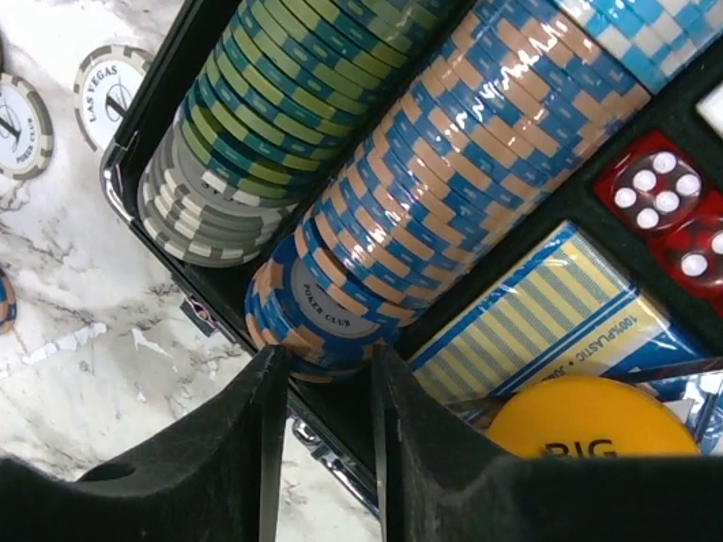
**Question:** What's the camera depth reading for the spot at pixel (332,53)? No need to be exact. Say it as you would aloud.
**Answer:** twelve centimetres

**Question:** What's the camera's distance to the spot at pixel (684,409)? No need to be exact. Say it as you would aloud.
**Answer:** thirteen centimetres

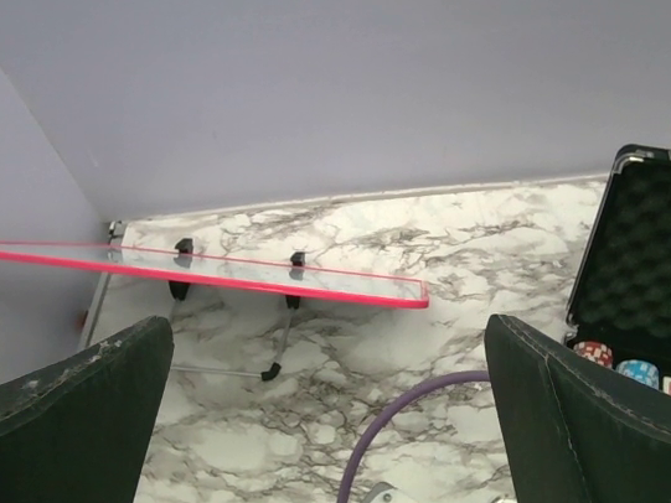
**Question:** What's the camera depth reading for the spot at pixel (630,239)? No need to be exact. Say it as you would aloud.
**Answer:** forty-nine centimetres

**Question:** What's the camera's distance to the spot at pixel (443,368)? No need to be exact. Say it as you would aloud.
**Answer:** fifty-nine centimetres

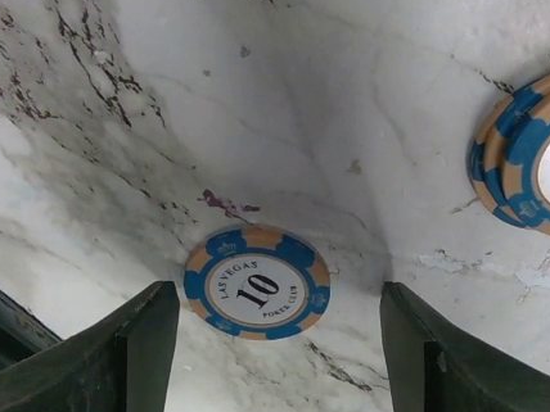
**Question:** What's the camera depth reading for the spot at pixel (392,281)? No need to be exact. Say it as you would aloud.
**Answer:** fourteen centimetres

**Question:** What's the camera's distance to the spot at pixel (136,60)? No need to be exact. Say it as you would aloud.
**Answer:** twelve centimetres

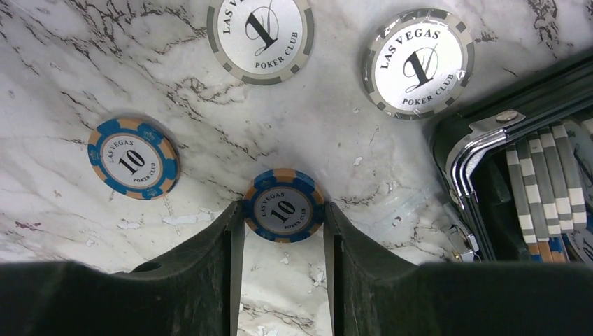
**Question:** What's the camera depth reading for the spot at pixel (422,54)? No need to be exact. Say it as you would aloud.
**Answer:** eleven centimetres

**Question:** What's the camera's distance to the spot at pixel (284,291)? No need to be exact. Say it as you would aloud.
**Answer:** eighteen centimetres

